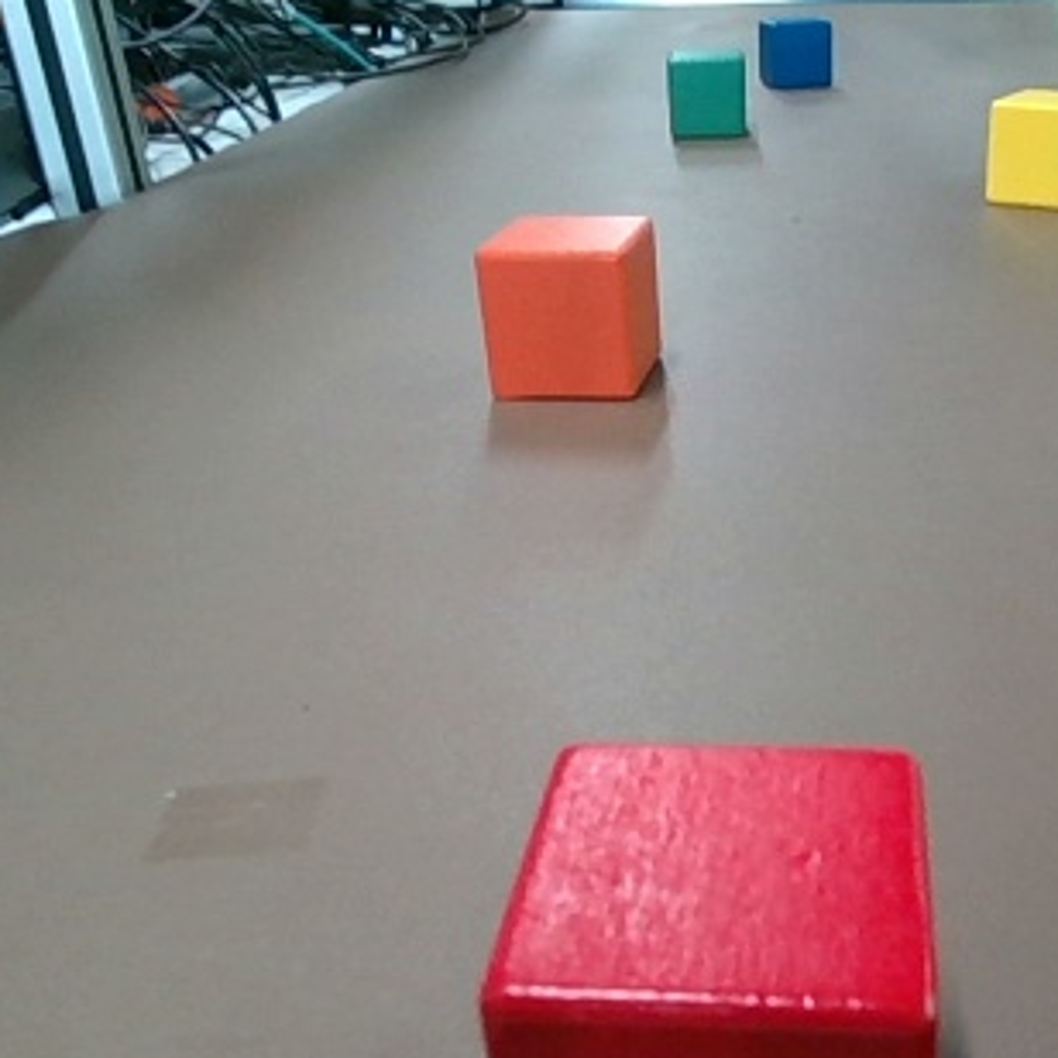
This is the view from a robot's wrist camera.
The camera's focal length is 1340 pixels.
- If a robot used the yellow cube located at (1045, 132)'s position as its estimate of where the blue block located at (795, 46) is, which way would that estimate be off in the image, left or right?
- right
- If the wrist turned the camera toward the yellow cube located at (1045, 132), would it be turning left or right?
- right
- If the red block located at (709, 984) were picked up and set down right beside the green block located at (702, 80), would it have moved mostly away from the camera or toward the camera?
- away from the camera
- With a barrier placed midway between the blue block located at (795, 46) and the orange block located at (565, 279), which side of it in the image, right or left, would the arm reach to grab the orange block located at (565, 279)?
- left
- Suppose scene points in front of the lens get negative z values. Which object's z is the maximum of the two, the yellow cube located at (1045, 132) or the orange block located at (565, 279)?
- the orange block
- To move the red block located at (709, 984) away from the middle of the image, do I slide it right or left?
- right
